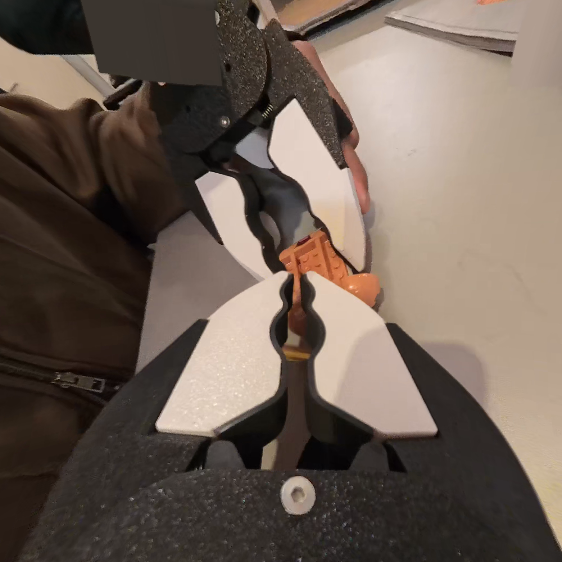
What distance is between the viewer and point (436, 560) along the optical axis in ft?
0.131

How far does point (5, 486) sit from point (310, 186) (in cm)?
24.9

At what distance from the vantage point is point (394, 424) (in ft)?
0.206

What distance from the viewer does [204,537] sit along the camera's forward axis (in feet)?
0.144

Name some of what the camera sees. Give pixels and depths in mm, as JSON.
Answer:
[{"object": "rounded cap", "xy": [362, 284], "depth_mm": 149}, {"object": "brown sleeve", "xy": [132, 157], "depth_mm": 306}, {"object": "build", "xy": [316, 254], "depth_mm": 173}]

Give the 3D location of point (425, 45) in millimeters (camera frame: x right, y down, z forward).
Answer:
(126, -203, 254)

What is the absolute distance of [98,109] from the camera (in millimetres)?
345

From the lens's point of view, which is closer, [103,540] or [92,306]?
[103,540]

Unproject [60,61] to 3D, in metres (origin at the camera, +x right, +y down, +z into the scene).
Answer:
(-1.757, -1.752, 2.527)

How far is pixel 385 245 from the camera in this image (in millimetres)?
189

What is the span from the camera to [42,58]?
7.823 feet

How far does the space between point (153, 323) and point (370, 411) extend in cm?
25.9

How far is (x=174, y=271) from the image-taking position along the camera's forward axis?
30.3 centimetres

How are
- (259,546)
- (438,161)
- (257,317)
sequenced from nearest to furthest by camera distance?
(259,546), (257,317), (438,161)

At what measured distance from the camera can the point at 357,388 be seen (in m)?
0.071

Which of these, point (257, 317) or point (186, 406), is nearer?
point (186, 406)

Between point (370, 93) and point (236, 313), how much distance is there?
263mm

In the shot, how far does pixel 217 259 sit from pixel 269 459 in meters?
0.174
